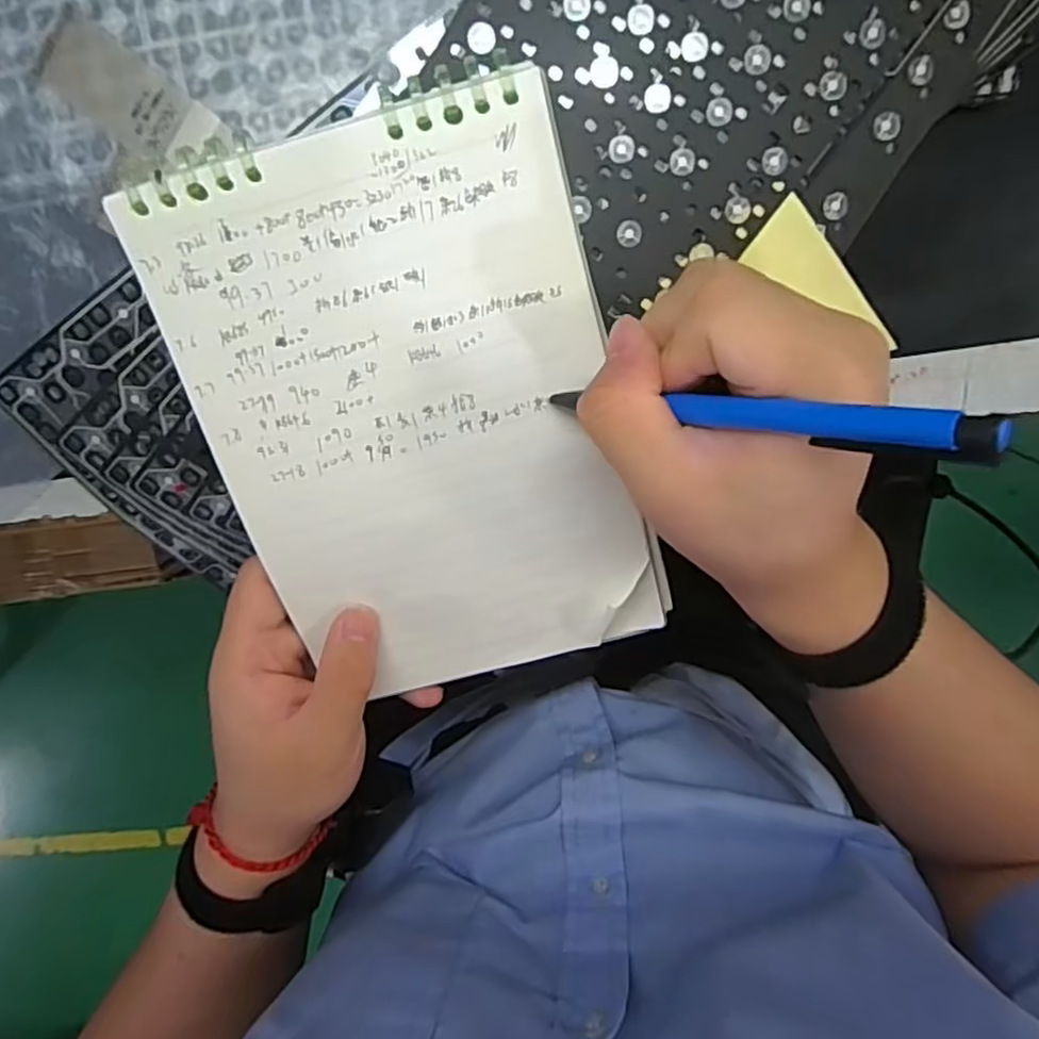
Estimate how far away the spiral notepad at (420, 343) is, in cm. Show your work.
Edges: (323, 128), (496, 670)
Physical span ≈ 20.7 cm
Apparent span = √((496 − 323)² + (670 − 128)²) = 569 px
Focal length ≈ 680 px
Distance = focal length × physical span ÷ apparent span = 680 × 20.7 ÷ 569 = 24.7 cm
